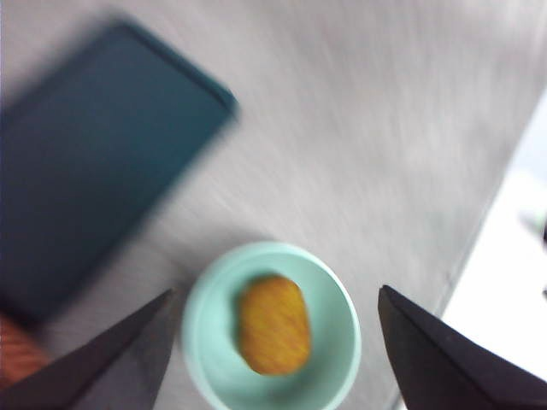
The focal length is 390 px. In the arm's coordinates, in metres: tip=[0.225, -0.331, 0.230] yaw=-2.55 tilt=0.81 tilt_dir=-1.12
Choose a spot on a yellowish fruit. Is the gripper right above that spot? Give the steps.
Yellowish fruit: pixel (273, 325)
Spot straight below the gripper: (247, 349)
Error right in the image ~ 0.019 m
Error up in the image ~ 0.016 m
Image right, in the arm's axes = (cos(yaw), sin(yaw)) = (cos(-2.55), sin(-2.55)) = (-0.830, -0.558)
Image up, in the arm's axes = (-sin(yaw), cos(yaw)) = (0.558, -0.830)
Move = error right * image right + error up * image up = 0.019 * (-0.830, -0.558) + 0.016 * (0.558, -0.830) = (-0.007, -0.024) m
New position = tip + move = (0.225, -0.331) + (-0.007, -0.024) = (0.218, -0.355) m
Distance to move = sqrt((-0.007)**2 + (-0.024)**2) = 0.025 m
Lined up (within 0.02 m)? 0.025 >= 0.02, so no
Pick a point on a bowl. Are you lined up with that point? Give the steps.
Bowl: pixel (204, 333)
Spot straight below the gripper: (247, 349)
Error right in the image ~ -0.031 m
Error up in the image ~ 0.013 m
Image right, in the arm's axes = (cos(yaw), sin(yaw)) = (cos(-2.55), sin(-2.55)) = (-0.830, -0.558)
Image up, in the arm's axes = (-sin(yaw), cos(yaw)) = (0.558, -0.830)
Move = error right * image right + error up * image up = -0.031 * (-0.830, -0.558) + 0.013 * (0.558, -0.830) = (0.033, 0.007) m
New position = tip + move = (0.225, -0.331) + (0.033, 0.007) = (0.258, -0.324) m
Distance to move = sqrt(0.033**2 + 0.007**2) = 0.034 m
Lined up (within 0.02 m)? 0.034 >= 0.02, so no
